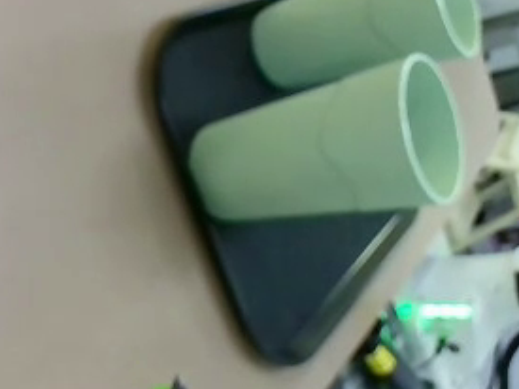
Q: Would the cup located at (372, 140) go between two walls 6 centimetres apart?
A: no
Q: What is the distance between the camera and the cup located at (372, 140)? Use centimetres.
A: 37 centimetres
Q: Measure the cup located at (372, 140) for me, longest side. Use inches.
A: 7 inches
